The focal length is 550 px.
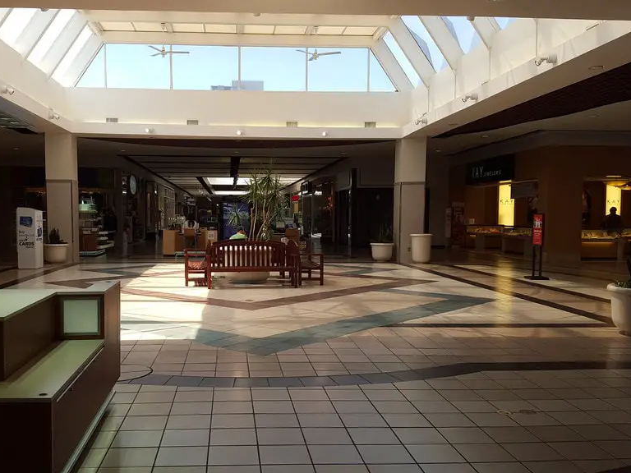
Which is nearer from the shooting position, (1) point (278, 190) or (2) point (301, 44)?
(1) point (278, 190)

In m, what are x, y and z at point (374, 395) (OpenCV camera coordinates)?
(0.40, 1.09, 3.82)

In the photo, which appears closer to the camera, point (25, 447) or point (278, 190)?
point (25, 447)

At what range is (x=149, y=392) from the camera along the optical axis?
146 inches

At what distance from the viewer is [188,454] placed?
2.79 metres

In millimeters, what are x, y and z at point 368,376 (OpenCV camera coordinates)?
(403, 1076, 4270)

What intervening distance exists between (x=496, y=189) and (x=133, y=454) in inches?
748

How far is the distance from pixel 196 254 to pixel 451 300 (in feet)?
15.2

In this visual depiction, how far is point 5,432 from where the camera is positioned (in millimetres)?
1956

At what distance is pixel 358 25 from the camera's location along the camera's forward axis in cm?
1251

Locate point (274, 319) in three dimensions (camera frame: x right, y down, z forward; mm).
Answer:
(-490, 969, 6450)

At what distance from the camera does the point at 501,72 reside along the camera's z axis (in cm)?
961

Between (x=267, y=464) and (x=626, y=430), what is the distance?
6.95 ft

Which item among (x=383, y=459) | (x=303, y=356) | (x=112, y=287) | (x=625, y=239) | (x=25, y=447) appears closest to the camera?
(x=25, y=447)

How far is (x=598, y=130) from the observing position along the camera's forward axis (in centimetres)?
1510

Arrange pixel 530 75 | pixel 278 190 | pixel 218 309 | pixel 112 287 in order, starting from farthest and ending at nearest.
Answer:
pixel 278 190, pixel 530 75, pixel 218 309, pixel 112 287

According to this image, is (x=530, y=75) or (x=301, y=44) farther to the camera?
(x=301, y=44)

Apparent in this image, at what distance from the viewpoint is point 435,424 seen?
330cm

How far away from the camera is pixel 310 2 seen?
18.3ft

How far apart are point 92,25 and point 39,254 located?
545 centimetres

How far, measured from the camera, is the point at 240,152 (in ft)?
57.0

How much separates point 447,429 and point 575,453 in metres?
0.65

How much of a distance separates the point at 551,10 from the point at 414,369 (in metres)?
4.06
